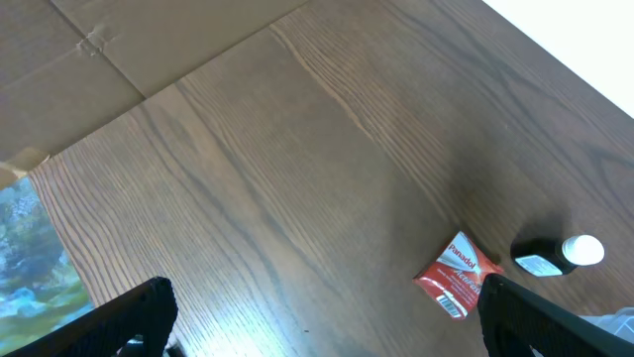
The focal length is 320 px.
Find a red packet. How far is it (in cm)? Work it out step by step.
Position in the image: (452, 279)
Opposite edges: (437, 301), (482, 253)
Size in the image = √((482 − 437)² + (301 − 253)²) = 66 px
Physical size ≈ 8.3 cm
Distance = focal length × physical size ÷ size in the image = 320 × 8.3 ÷ 66 = 40.2 cm
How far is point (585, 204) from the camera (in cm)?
46.1
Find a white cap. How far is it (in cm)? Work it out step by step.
Position in the image: (581, 248)
Opposite edges: (582, 235), (582, 265)
Size in the image = 265 − 235 = 30 px
Physical size ≈ 3.1 cm
Distance = focal length × physical size ÷ size in the image = 320 × 3.1 ÷ 30 = 33.1 cm
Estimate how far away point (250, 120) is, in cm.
51.5
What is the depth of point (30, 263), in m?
0.449
